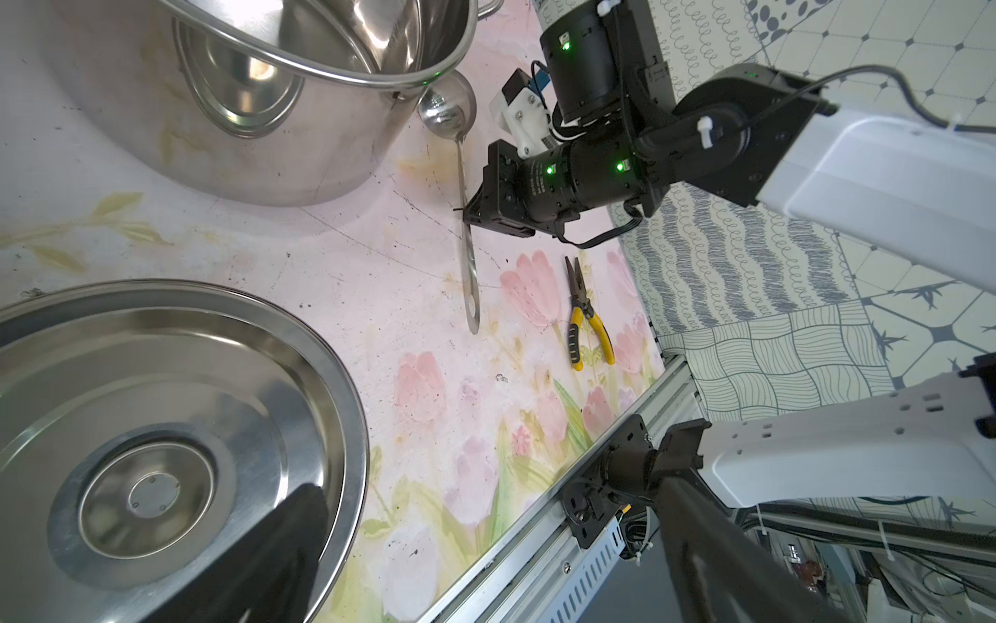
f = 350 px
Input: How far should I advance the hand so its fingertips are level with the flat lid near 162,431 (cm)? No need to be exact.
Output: Around 10 cm.
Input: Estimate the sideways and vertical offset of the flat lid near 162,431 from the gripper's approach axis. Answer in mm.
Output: 212 mm to the left and 82 mm down.
